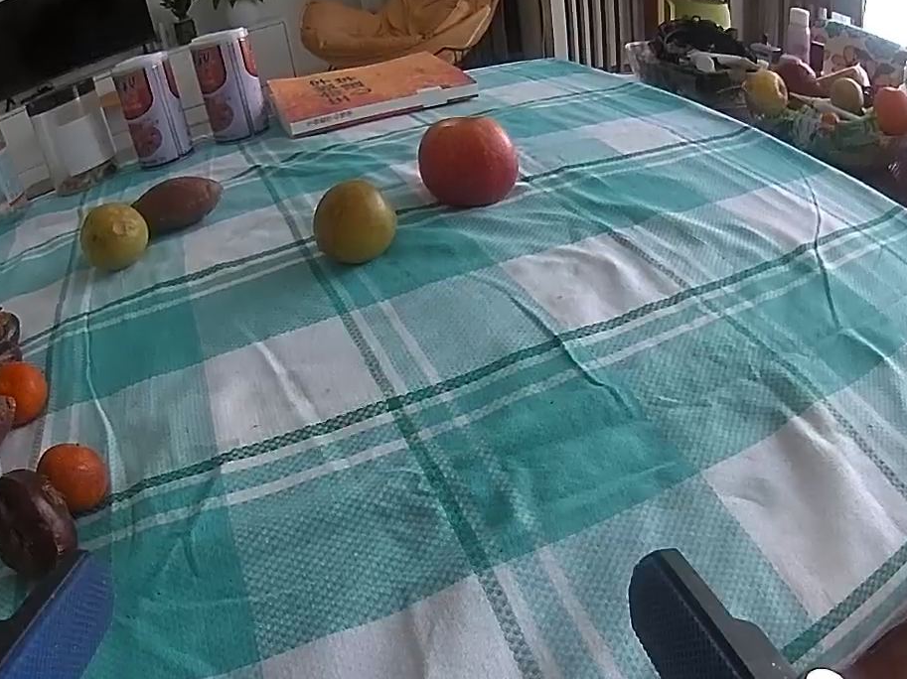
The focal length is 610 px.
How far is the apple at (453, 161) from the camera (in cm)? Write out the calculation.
Real span ≈ 6.6 cm
Opposite edges: (418, 161), (518, 161)
Apparent span = 518 - 418 = 100 px
Distance from the camera = focal length * real span / apparent span = 610 * 6.6 / 100 = 40.3 cm
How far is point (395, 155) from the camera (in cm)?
49.8
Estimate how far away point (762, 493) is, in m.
0.19
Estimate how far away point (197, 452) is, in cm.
26.0
